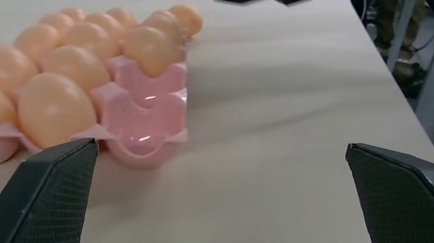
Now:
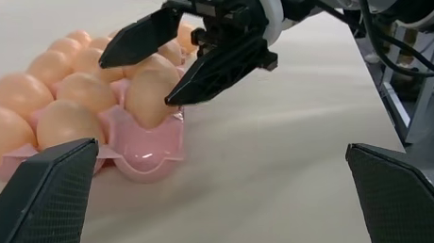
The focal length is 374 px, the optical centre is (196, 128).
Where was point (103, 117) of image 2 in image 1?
[95, 94]
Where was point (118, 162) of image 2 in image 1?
[112, 144]
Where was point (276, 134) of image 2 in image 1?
[288, 118]
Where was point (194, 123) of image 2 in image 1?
[197, 106]
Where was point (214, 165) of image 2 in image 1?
[220, 150]
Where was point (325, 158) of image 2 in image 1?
[343, 144]
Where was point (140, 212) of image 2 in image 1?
[136, 201]
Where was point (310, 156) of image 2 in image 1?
[326, 142]
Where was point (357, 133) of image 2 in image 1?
[375, 118]
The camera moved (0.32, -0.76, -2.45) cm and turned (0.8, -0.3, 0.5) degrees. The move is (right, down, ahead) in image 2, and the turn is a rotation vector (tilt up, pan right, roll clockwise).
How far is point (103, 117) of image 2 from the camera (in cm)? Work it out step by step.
Match in image 1: (95, 94)
Lens distortion: small
Corrected for the turn = (95, 94) rotated by (-0.8, 0.3, -0.5) degrees = (97, 100)
Shift in y = 100 - 117 = -17 px
Pixels from centre = 100 - 128 = -28 px
Depth = (focal length × move down - pixels from centre × move ahead) / shift = (374 × (-0.76) - (-28) × (-2.45)) / (-17) = (-284.24 - 68.6) / (-17) = -352.84 / (-17) = 20.8 cm
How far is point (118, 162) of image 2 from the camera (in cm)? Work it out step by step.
Match in image 1: (112, 144)
Lens distortion: small
Corrected for the turn = (112, 144) rotated by (-0.8, 0.3, -0.5) degrees = (114, 150)
Shift in y = 150 - 162 = -12 px
Pixels from centre = 150 - 128 = 22 px
Depth = (focal length × move down - pixels from centre × move ahead) / shift = (374 × (-0.76) - 22 × (-2.45)) / (-12) = (-284.24 - (-53.9)) / (-12) = -230.34 / (-12) = 19.2 cm
